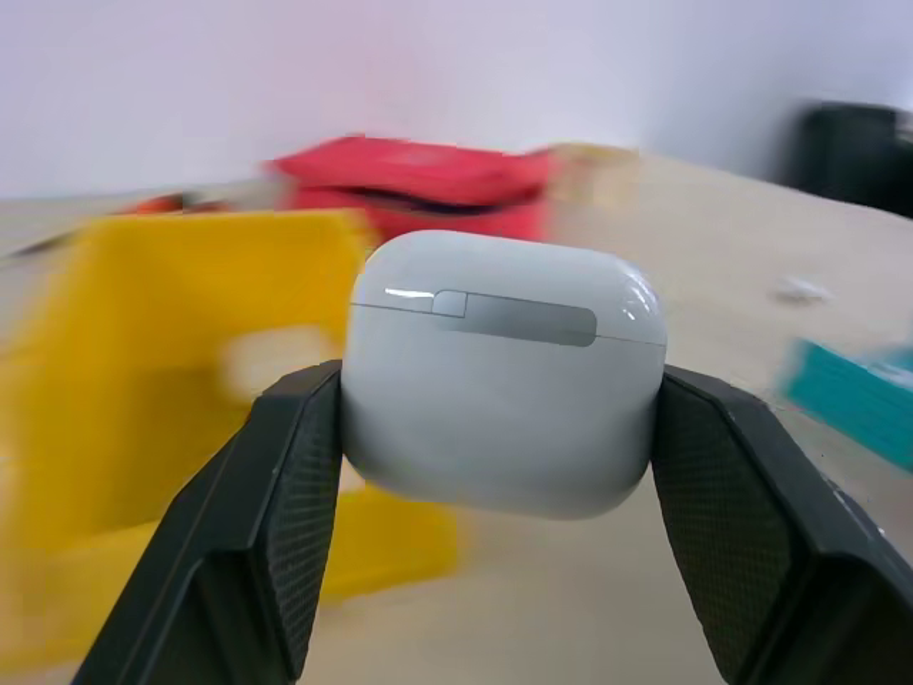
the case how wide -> 5 centimetres
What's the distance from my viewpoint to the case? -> 9 centimetres
